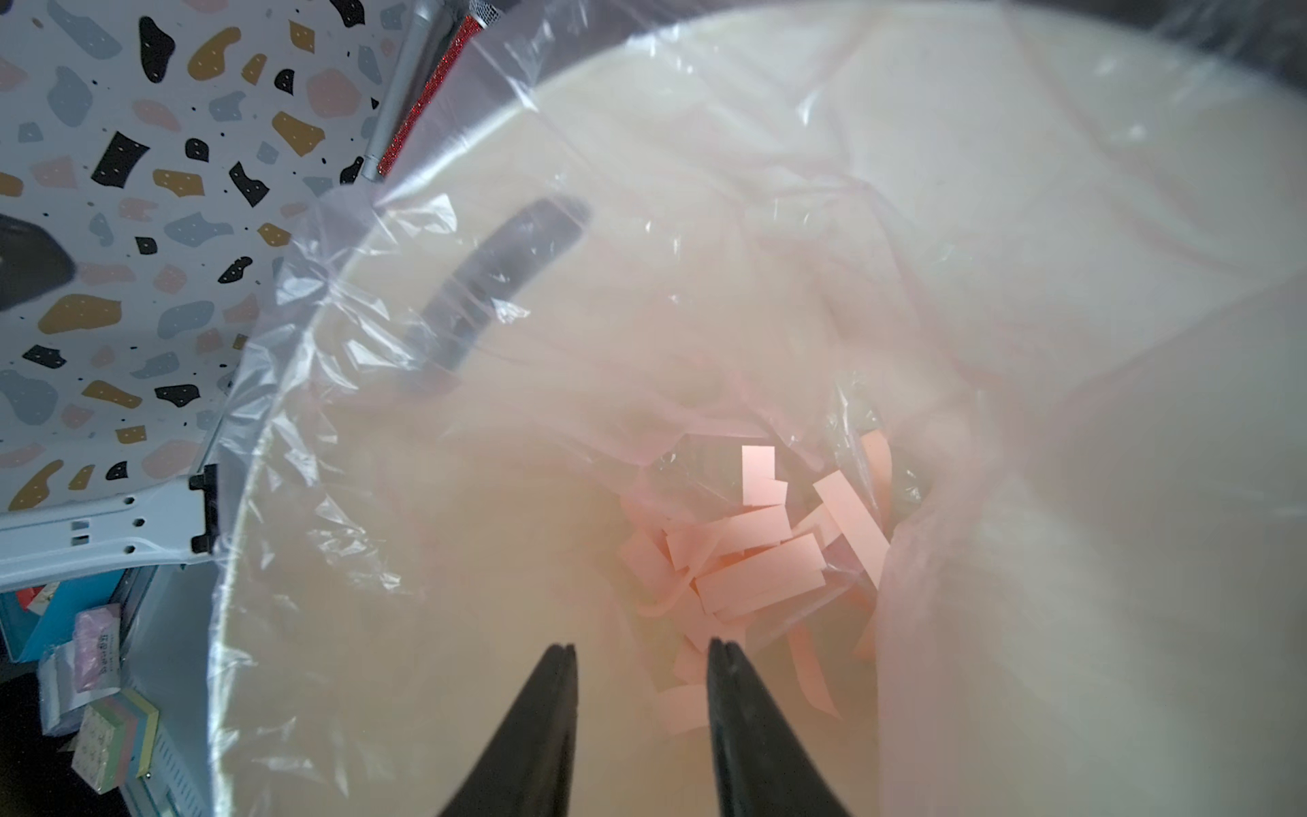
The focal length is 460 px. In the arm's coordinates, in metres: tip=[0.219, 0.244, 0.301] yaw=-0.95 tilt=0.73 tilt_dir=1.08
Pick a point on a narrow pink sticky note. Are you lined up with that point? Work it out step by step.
Narrow pink sticky note: at (860, 529)
Where the gripper would land if lowered straight down: (767, 551)
Offset right in the picture ≈ 0.052 m
Offset up in the picture ≈ 0.014 m
Picture right, in the arm's axes = (cos(yaw), sin(yaw)) = (cos(-0.95), sin(-0.95)) = (0.582, -0.813)
Picture up, in the arm's axes = (-sin(yaw), cos(yaw)) = (0.813, 0.582)
Move = offset right × picture right + offset up × picture up = 0.052 × (0.582, -0.813) + 0.014 × (0.813, 0.582) = (0.042, -0.034) m
Goal = tip + move = (0.219, 0.244) + (0.042, -0.034) = (0.261, 0.210) m
Distance to move = √(0.042² + (-0.034)²) = 0.054 m
Lined up (within 0.02 m)? 0.054 ≥ 0.02, so no
